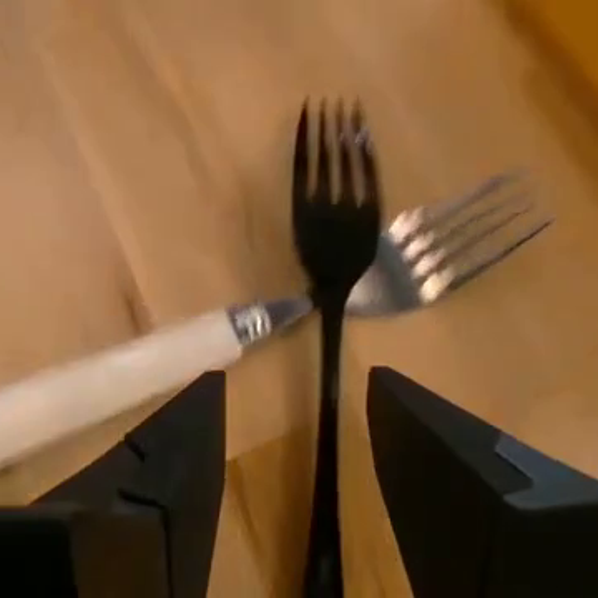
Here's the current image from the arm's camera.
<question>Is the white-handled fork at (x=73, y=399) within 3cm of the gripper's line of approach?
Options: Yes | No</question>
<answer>No</answer>
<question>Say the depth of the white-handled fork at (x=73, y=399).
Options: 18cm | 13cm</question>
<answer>13cm</answer>
